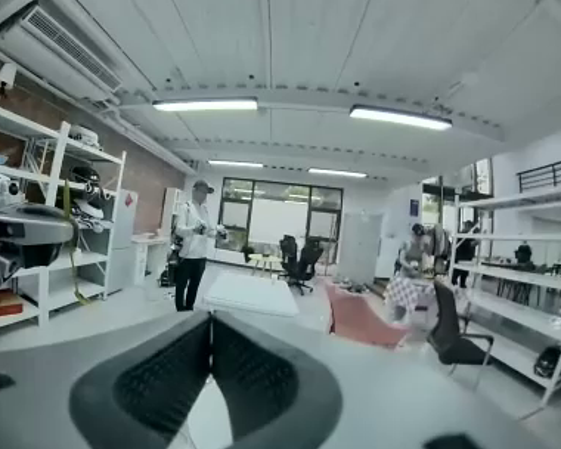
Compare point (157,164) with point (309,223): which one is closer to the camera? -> Point (157,164).
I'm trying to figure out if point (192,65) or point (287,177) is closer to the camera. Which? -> Point (192,65).
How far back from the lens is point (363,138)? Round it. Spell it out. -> Three hundred sixty centimetres.
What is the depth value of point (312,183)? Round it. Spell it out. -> Five hundred thirty-four centimetres.
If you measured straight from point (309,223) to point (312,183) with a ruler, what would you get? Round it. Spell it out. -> Ninety-four centimetres.
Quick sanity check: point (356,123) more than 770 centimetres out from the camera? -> No.
